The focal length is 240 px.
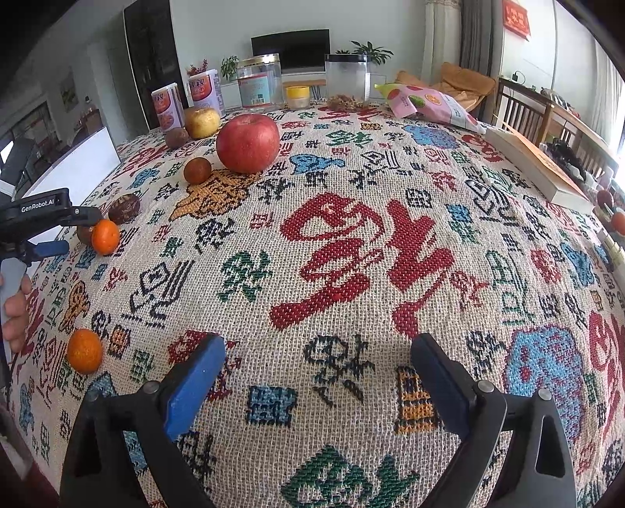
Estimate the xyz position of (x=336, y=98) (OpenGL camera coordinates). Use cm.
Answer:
(3.7, 31.0, -35.7)

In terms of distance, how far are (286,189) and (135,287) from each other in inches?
5.74

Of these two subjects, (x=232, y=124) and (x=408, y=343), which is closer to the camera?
(x=408, y=343)

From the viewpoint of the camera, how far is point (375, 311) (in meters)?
0.12

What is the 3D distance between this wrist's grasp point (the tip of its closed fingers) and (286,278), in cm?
3.8

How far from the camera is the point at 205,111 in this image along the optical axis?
0.30 metres

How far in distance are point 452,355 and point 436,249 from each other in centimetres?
7.5

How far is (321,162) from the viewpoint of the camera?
231mm

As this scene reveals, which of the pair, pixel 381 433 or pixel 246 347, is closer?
pixel 381 433

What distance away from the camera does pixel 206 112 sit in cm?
30.2

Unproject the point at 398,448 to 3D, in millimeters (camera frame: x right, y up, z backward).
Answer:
(36, -78, -79)

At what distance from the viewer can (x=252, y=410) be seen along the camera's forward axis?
0.311ft

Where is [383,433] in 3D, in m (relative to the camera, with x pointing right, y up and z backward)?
(0.030, -0.072, -0.085)

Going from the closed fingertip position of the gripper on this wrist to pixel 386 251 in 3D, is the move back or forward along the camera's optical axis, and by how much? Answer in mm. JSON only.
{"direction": "forward", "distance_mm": 21}

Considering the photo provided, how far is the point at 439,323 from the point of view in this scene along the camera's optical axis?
0.383 feet

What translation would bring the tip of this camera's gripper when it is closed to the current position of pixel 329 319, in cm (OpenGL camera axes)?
(0.6, 1.0, 0.6)

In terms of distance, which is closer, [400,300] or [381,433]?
[381,433]

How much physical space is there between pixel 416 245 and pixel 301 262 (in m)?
0.08

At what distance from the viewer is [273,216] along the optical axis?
0.18 m

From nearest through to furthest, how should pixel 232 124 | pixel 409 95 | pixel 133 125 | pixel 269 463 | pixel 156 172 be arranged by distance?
pixel 269 463
pixel 232 124
pixel 156 172
pixel 409 95
pixel 133 125

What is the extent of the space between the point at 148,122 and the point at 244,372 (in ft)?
12.32

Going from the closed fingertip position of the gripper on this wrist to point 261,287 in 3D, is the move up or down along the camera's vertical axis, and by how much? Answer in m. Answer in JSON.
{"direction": "up", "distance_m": 0.026}

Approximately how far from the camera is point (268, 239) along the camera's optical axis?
0.16 m

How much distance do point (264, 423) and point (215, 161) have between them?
281 millimetres

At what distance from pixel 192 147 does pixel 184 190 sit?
15.3 centimetres

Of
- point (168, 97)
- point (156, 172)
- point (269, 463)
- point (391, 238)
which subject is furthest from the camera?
point (168, 97)

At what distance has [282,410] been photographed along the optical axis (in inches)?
3.74
